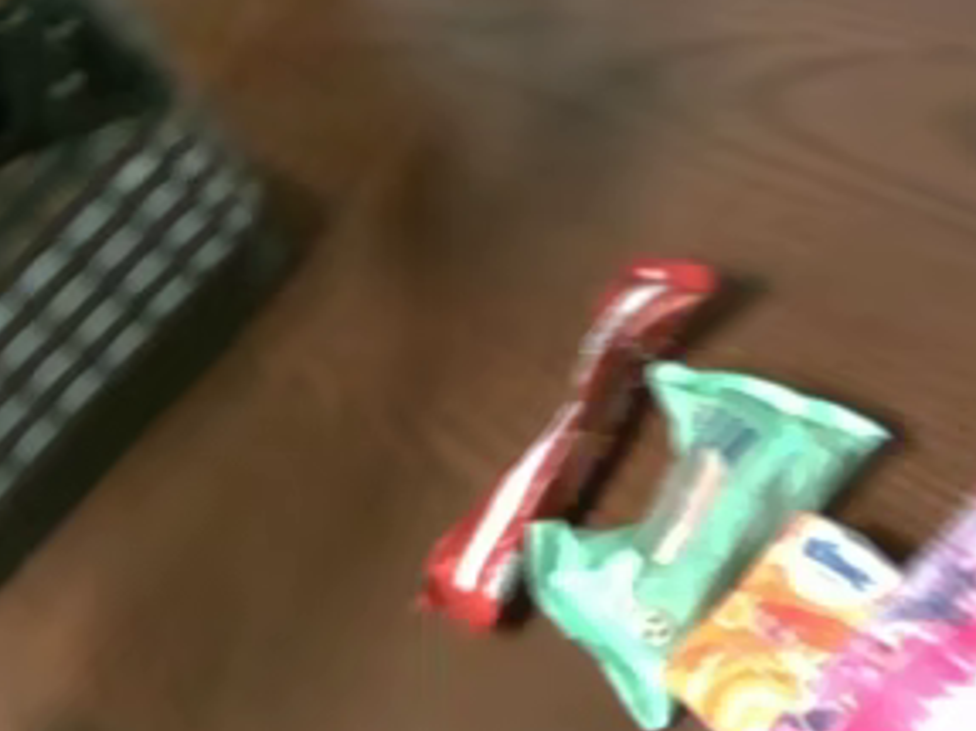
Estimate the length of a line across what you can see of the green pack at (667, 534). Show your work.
Real size ≈ 11.1 cm
Edges: (584, 644), (778, 390)
Size in the image = √((778 − 584)² + (644 − 390)²) = 320 px
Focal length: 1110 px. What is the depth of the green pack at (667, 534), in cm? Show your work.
Distance = focal length × real size ÷ size in the image = 1110 × 11.1 ÷ 320 = 38.5 cm
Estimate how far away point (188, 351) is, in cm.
64.9
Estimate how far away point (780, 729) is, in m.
0.293
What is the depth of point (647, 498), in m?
0.427
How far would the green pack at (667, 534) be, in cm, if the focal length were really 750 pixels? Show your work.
Distance = focal length × real size ÷ size in the image = 750 × 11.1 ÷ 320 = 26.0 cm
